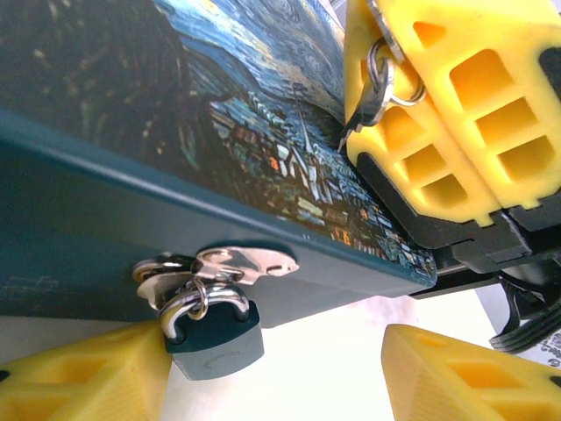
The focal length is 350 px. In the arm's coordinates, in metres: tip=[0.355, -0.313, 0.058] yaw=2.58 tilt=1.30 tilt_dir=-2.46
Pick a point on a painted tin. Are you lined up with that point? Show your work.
Painted tin: at (263, 114)
Where the gripper would land if lowered vertically: (264, 343)
Error right in the picture ≈ -0.042 m
Error up in the picture ≈ 0.027 m
Picture right, in the arm's axes = (cos(yaw), sin(yaw)) = (cos(2.58), sin(2.58)) = (-0.846, 0.533)
Picture up, in the arm's axes = (-sin(yaw), cos(yaw)) = (-0.533, -0.846)
Move = error right × picture right + error up × picture up = -0.042 × (-0.846, 0.533) + 0.027 × (-0.533, -0.846) = (0.021, -0.045) m
Goal = tip + move = (0.355, -0.313) + (0.021, -0.045) = (0.376, -0.358) m
Distance to move = √(0.021² + (-0.045)²) = 0.050 m
Lined up (within 0.02 m)? 0.050 ≥ 0.02, so no
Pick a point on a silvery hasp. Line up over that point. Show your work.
Silvery hasp: at (237, 262)
Where the gripper would land if lowered vertically: (264, 343)
Error right in the picture ≈ -0.035 m
Error up in the picture ≈ 0.001 m
Picture right, in the arm's axes = (cos(yaw), sin(yaw)) = (cos(2.58), sin(2.58)) = (-0.846, 0.533)
Picture up, in the arm's axes = (-sin(yaw), cos(yaw)) = (-0.533, -0.846)
Move = error right × picture right + error up × picture up = -0.035 × (-0.846, 0.533) + 0.001 × (-0.533, -0.846) = (0.029, -0.020) m
Goal = tip + move = (0.355, -0.313) + (0.029, -0.020) = (0.384, -0.333) m
Distance to move = √(0.029² + (-0.020)²) = 0.035 m
Lined up already (within 0.02 m)? 0.035 ≥ 0.02, so no
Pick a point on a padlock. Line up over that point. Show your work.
Padlock: at (216, 343)
Where the gripper would land if lowered vertically: (264, 343)
Error right in the picture ≈ -0.019 m
Error up in the picture ≈ -0.005 m
Picture right, in the arm's axes = (cos(yaw), sin(yaw)) = (cos(2.58), sin(2.58)) = (-0.846, 0.533)
Picture up, in the arm's axes = (-sin(yaw), cos(yaw)) = (-0.533, -0.846)
Move = error right × picture right + error up × picture up = -0.019 × (-0.846, 0.533) + (-0.005) × (-0.533, -0.846) = (0.019, -0.006) m
Goal = tip + move = (0.355, -0.313) + (0.019, -0.006) = (0.374, -0.319) m
Distance to move = √(0.019² + (-0.006)²) = 0.01992 m
Lined up already (within 0.02 m)? 0.01992 < 0.02, so yes
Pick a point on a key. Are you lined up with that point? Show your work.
Key: at (372, 91)
Where the gripper would land if lowered vertically: (264, 343)
Error right in the picture ≈ -0.027 m (measured parallel to the ground, though from here the point appears right of the landing spot)
Error up in the picture ≈ 0.036 m
Picture right, in the arm's axes = (cos(yaw), sin(yaw)) = (cos(2.58), sin(2.58)) = (-0.846, 0.533)
Picture up, in the arm's axes = (-sin(yaw), cos(yaw)) = (-0.533, -0.846)
Move = error right × picture right + error up × picture up = -0.027 × (-0.846, 0.533) + 0.036 × (-0.533, -0.846) = (0.004, -0.045) m
Goal = tip + move = (0.355, -0.313) + (0.004, -0.045) = (0.359, -0.358) m
Distance to move = √(0.004² + (-0.045)²) = 0.045 m
Lined up (within 0.02 m)? 0.045 ≥ 0.02, so no
